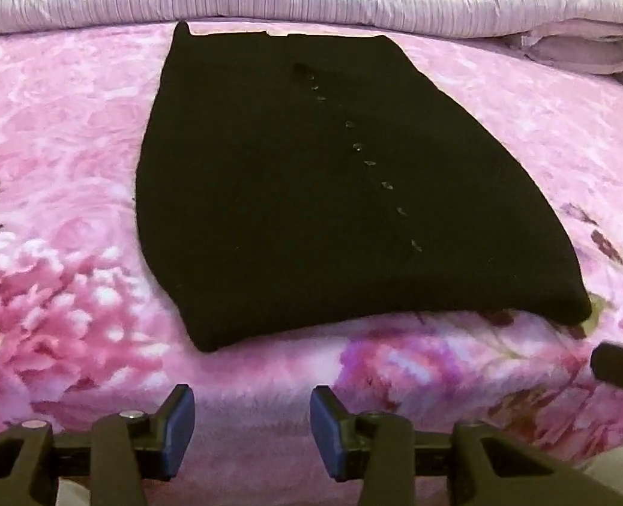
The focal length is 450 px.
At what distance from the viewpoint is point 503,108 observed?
0.655 metres

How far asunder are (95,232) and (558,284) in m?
0.357

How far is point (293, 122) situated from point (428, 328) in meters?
0.267

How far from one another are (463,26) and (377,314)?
884 millimetres

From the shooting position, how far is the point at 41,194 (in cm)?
34.3

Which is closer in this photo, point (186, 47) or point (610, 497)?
point (610, 497)

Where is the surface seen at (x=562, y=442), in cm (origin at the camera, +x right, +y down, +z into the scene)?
(25.6, 17.9, 36.8)

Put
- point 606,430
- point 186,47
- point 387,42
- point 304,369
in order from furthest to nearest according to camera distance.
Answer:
point 387,42
point 186,47
point 606,430
point 304,369

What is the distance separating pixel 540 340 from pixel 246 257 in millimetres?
221

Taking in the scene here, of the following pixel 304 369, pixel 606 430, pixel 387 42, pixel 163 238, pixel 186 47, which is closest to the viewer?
pixel 304 369

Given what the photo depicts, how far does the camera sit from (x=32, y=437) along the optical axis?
0.243ft

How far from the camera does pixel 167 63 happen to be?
1.966 ft

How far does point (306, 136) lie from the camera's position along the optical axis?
1.420 feet

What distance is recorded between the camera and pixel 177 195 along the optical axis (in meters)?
0.344

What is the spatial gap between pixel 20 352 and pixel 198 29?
732 mm

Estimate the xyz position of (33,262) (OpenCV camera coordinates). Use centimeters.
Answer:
(-19.7, 0.4, 27.7)

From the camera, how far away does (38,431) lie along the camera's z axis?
77mm

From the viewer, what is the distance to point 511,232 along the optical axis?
350mm

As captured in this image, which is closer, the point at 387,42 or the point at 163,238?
the point at 163,238

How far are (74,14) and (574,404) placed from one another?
1.035 meters

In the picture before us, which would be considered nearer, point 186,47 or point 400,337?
point 400,337

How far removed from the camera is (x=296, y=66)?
61.6 centimetres

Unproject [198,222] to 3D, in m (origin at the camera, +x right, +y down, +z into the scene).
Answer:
(-0.082, -0.022, 0.321)
